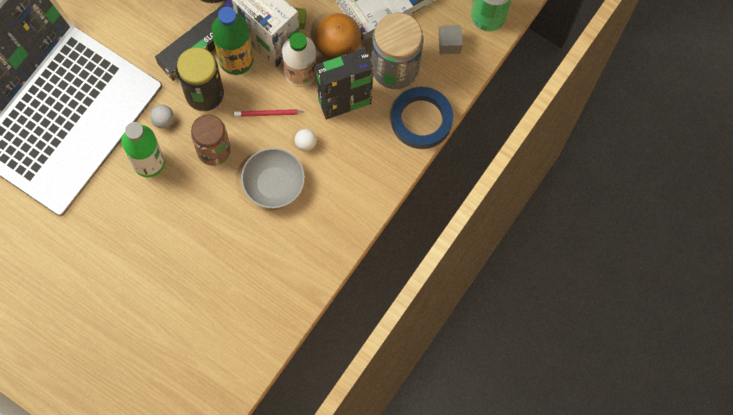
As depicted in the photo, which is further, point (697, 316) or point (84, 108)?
point (697, 316)

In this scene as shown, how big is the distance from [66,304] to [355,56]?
0.66 metres

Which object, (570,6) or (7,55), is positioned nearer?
(7,55)

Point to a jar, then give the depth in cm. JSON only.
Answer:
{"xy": [200, 79], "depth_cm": 218.7}

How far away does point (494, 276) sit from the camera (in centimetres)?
297.2

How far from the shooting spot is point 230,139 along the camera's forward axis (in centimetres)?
230.5

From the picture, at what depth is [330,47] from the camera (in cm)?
229.4

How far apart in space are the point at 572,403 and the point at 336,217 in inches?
36.21

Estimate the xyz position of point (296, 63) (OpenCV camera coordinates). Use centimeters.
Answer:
(-12.2, -25.3, 223.5)

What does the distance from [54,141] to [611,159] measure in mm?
1387

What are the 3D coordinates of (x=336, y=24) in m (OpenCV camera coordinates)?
(-0.054, -0.329, 2.289)

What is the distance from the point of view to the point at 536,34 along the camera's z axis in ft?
10.32

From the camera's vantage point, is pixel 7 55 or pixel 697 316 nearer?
pixel 7 55

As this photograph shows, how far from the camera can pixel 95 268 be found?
223.4 centimetres

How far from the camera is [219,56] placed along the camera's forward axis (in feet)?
7.51

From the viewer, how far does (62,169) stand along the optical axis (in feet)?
7.45

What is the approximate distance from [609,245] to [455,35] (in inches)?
34.78

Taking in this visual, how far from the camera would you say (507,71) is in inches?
122.72

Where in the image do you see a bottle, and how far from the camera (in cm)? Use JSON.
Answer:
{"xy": [299, 60], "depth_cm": 223.1}
